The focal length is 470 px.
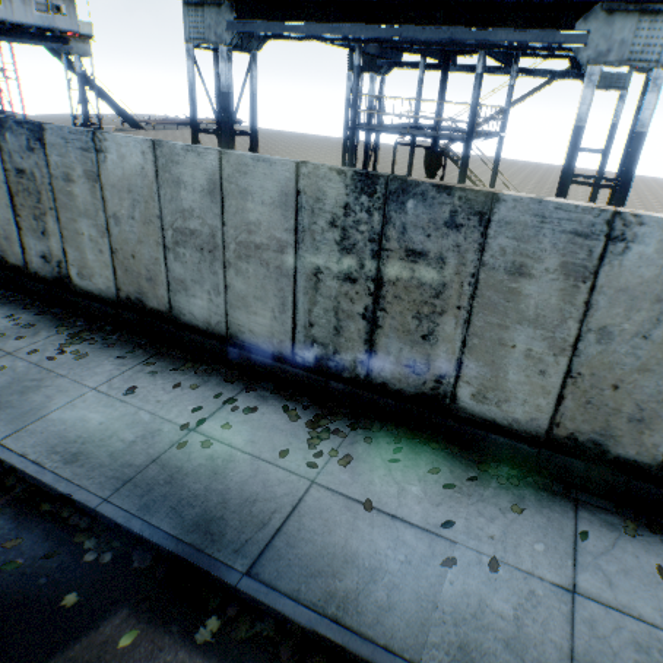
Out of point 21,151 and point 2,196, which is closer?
point 21,151

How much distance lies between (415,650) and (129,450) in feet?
13.2

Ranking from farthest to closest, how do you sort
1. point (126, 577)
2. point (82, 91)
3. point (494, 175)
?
point (82, 91) → point (494, 175) → point (126, 577)

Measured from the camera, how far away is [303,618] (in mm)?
4343

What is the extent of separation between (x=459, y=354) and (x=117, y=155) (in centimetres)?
589

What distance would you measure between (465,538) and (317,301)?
11.3ft

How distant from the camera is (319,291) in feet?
21.3

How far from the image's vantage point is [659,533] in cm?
523

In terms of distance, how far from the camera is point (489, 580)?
15.5ft

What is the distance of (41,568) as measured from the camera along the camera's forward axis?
4.91 m

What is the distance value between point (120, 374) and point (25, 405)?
4.15 feet

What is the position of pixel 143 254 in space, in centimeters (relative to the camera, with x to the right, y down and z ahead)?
(-307, -128, 781)

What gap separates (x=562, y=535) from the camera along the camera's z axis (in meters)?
5.22

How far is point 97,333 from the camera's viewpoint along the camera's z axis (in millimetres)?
8601

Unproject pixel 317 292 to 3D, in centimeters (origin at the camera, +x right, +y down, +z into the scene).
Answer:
(-18, -55, 650)

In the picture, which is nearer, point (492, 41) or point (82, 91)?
point (492, 41)

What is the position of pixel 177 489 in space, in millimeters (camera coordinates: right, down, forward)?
(-1751, 1803, 5581)

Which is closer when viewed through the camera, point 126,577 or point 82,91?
point 126,577

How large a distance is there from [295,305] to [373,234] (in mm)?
1669

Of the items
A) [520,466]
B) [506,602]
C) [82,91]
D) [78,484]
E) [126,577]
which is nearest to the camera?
[506,602]

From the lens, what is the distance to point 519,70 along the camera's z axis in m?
16.0

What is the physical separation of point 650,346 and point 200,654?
5.23 meters

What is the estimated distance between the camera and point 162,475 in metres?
5.77
